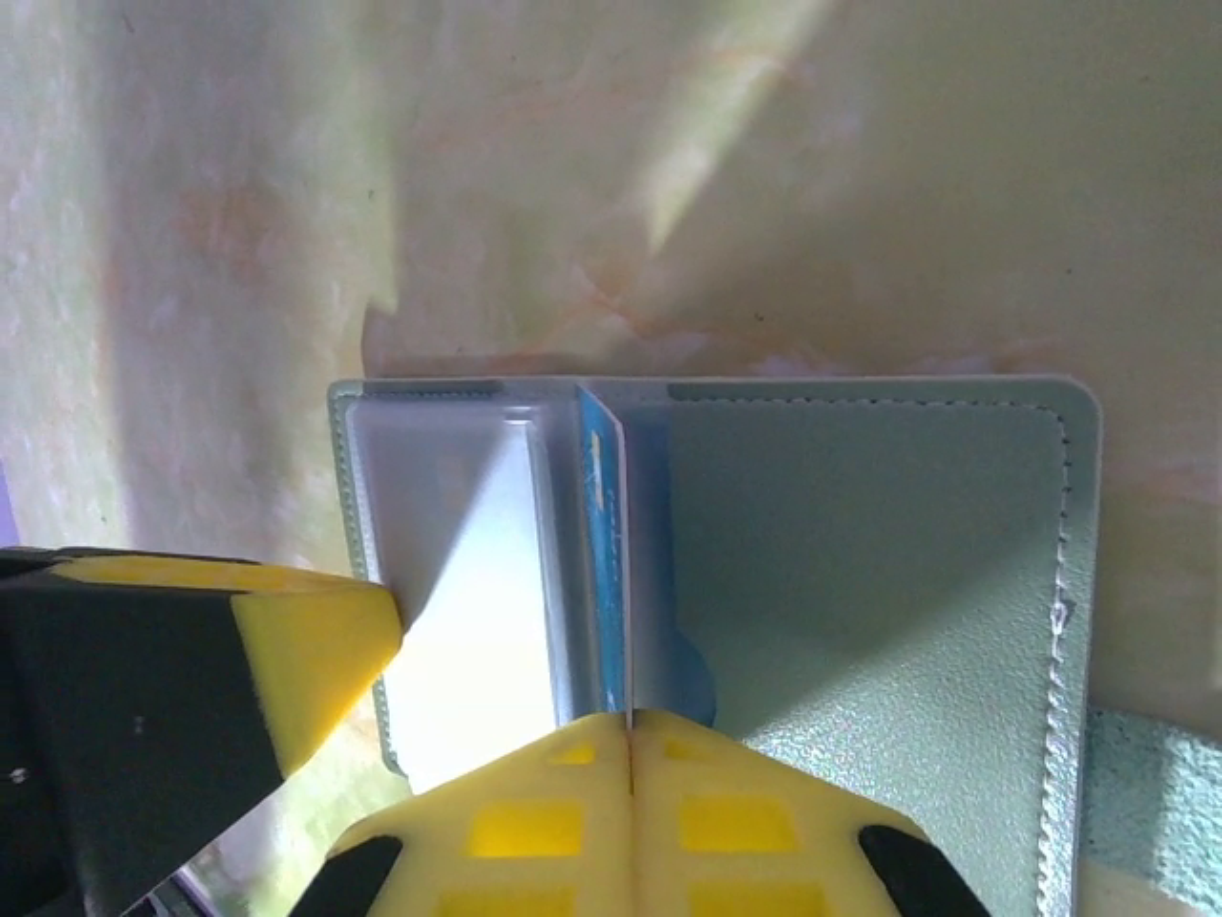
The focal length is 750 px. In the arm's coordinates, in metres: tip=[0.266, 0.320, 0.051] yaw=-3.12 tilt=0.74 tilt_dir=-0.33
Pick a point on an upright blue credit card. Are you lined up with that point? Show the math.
Upright blue credit card: pixel (604, 553)
Where the gripper would land if lowered vertically: (756, 663)
Offset right in the picture ~ -0.028 m
Offset up in the picture ~ 0.013 m
Picture right, in the arm's axes = (cos(yaw), sin(yaw)) = (cos(-3.12), sin(-3.12)) = (-1.000, -0.022)
Picture up, in the arm's axes = (-sin(yaw), cos(yaw)) = (0.022, -1.000)
Move = offset right * picture right + offset up * picture up = -0.028 * (-1.000, -0.022) + 0.013 * (0.022, -1.000) = (0.028, -0.012) m
Target = tip + move = (0.266, 0.320) + (0.028, -0.012) = (0.294, 0.308) m
Distance to move = sqrt(0.028**2 + (-0.012)**2) = 0.030 m
Lined up (within 0.02 m)? 0.030 >= 0.02, so no
